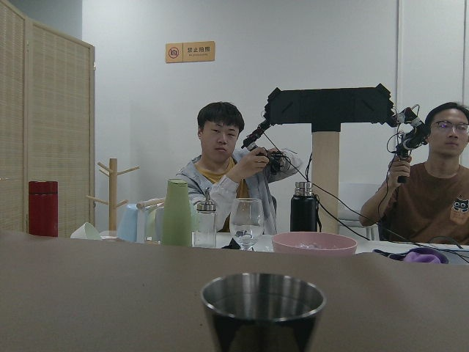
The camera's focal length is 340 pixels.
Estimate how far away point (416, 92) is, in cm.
233.6
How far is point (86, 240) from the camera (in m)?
0.727
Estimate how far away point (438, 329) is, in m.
0.346
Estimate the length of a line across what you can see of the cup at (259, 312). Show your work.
Actual size ≈ 4.3 cm
Edge pixels: (205, 312), (320, 312)
Apparent size = 320 − 205 = 115 px
